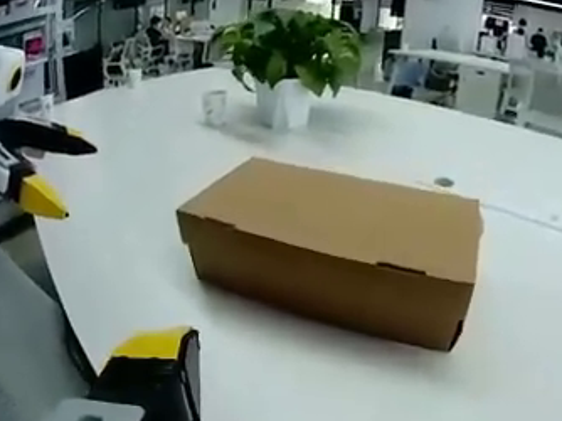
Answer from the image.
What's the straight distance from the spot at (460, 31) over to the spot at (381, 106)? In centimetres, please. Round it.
470 centimetres
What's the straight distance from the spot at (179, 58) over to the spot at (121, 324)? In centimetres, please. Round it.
604 centimetres
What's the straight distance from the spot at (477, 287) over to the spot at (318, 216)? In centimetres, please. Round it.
20 centimetres
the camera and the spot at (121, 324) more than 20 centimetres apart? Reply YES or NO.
YES
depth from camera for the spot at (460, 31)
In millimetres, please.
4405 millimetres
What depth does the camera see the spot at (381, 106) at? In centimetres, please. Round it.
109 centimetres
